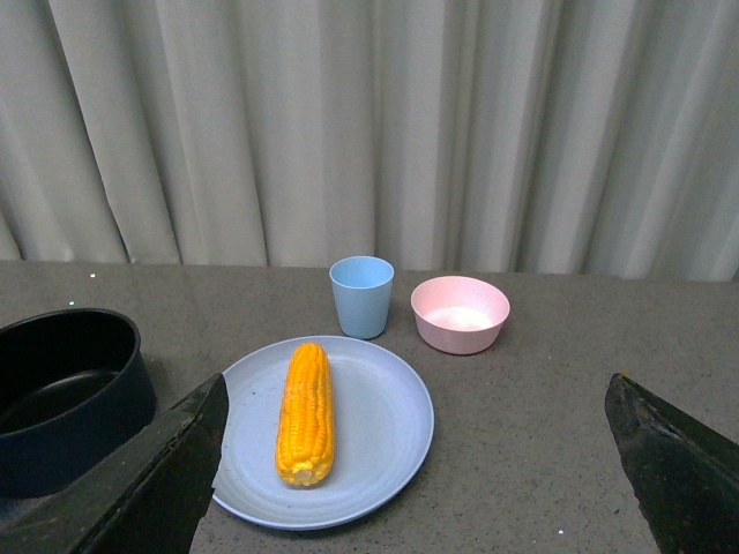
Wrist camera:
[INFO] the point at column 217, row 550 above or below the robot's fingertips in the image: Below
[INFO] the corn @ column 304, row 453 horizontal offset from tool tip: Left 6.2 cm
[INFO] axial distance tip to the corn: 17.5 cm
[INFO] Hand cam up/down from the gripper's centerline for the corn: Down
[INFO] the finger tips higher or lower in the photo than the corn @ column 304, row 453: Higher
